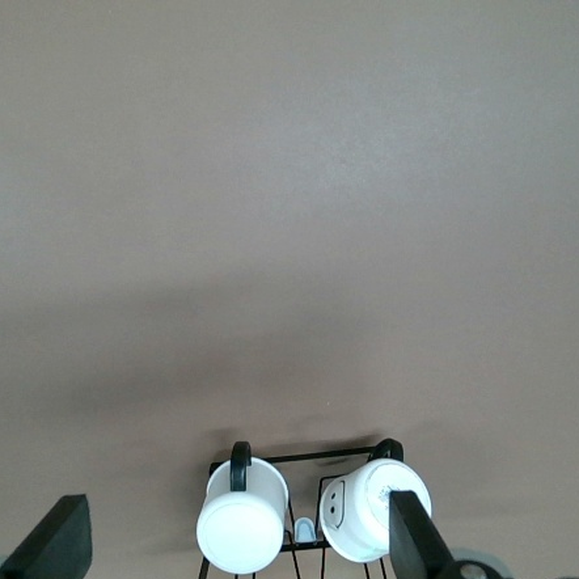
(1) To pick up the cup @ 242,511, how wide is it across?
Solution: Something like 79 millimeters.
